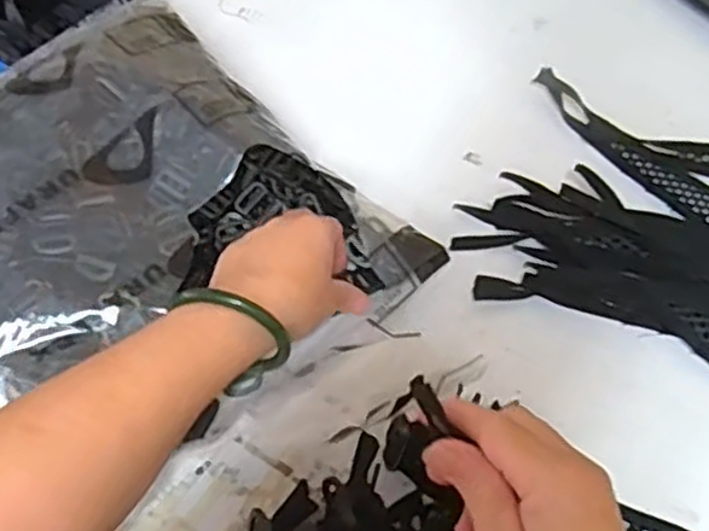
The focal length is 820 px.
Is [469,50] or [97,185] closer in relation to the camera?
[97,185]

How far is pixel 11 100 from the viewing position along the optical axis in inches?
23.95

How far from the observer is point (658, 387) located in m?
0.543

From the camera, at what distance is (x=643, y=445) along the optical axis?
20.73 inches

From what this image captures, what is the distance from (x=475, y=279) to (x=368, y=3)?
314mm

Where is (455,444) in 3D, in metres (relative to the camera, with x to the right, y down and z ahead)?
(0.044, 0.077, 0.354)

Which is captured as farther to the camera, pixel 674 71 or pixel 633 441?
pixel 674 71

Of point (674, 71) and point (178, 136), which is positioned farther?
point (674, 71)

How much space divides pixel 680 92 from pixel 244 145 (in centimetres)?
37.0

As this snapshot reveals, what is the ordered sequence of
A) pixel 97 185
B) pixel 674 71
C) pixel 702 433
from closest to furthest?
pixel 702 433 < pixel 97 185 < pixel 674 71

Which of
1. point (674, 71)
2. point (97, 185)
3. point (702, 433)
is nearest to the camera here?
point (702, 433)

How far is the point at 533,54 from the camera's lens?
69.6 centimetres

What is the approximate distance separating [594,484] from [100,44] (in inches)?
19.06

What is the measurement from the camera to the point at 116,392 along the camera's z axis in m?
0.404

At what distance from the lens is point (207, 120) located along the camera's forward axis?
1.936ft

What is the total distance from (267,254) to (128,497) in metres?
0.164

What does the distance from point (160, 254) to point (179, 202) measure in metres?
0.045

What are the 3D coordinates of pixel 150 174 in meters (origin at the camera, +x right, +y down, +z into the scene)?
(-0.142, -0.065, 0.588)

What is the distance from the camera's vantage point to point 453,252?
1.939 ft

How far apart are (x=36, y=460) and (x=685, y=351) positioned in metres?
0.411

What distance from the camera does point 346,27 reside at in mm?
735

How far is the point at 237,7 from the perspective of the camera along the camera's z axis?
0.736 meters

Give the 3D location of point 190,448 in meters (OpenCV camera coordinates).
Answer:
(-0.101, 0.113, 0.524)
